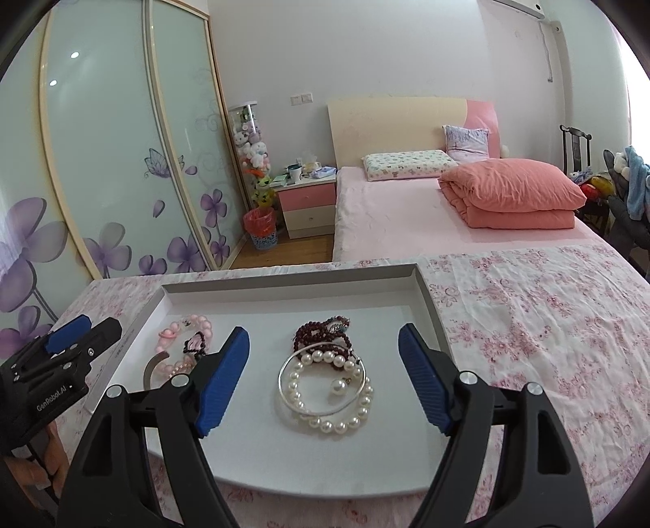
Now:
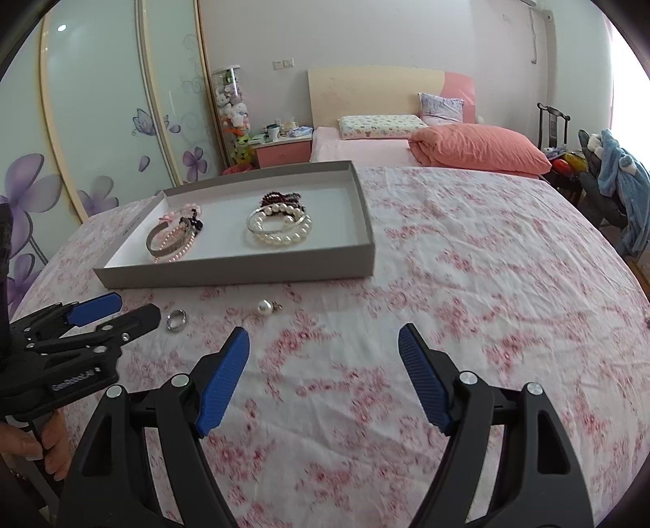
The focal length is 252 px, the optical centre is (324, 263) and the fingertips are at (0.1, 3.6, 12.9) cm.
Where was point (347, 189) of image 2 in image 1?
[411, 306]
